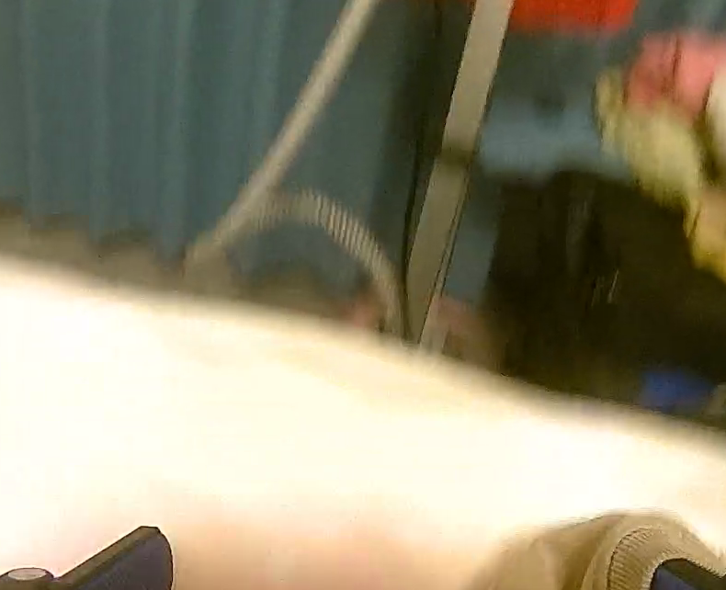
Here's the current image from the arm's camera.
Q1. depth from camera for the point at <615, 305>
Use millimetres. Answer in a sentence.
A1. Relative to the camera, the point at <615, 305> sits at a depth of 651 mm.

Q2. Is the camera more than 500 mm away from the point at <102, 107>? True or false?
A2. True.

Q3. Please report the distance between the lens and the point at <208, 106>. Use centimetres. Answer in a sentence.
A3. The point at <208, 106> appears at a camera distance of 117.0 cm.

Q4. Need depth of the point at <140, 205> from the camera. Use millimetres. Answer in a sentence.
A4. Relative to the camera, the point at <140, 205> sits at a depth of 1318 mm.

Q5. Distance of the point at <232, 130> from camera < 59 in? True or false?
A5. True.

